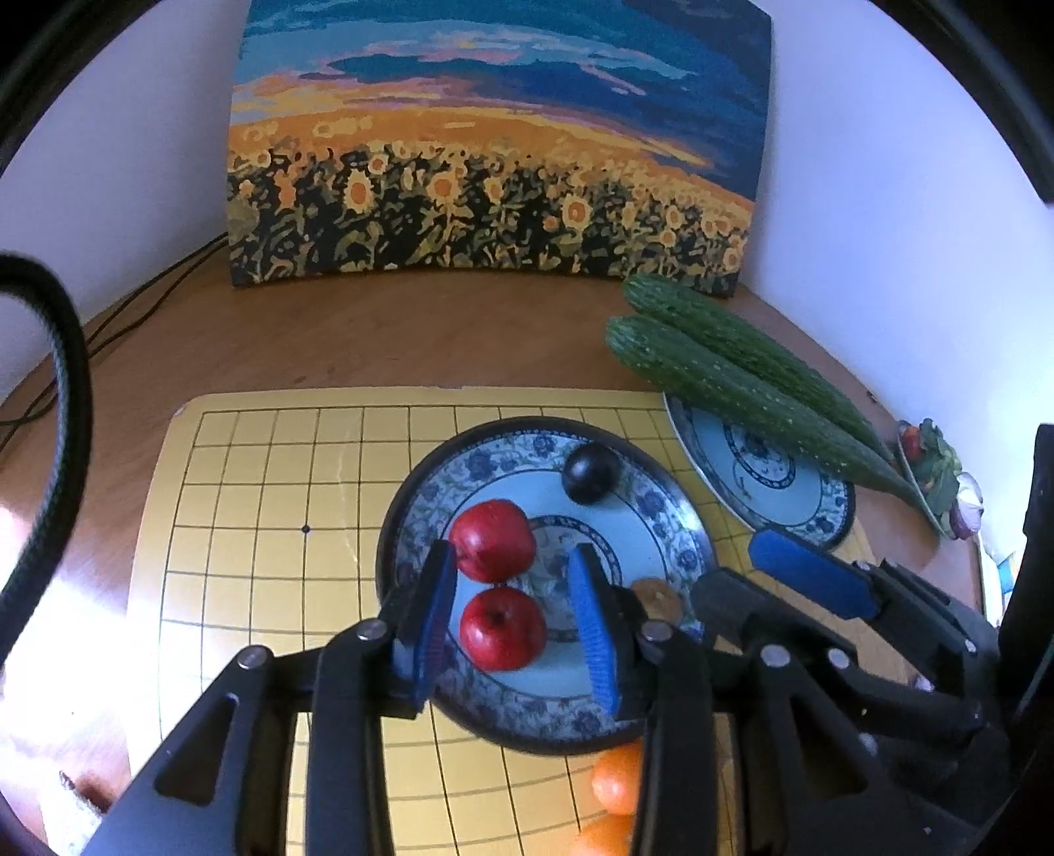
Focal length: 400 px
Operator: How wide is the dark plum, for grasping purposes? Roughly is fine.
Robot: 28 millimetres
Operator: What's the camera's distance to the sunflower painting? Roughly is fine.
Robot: 237 millimetres
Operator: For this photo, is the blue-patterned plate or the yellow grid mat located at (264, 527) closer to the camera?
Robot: The yellow grid mat
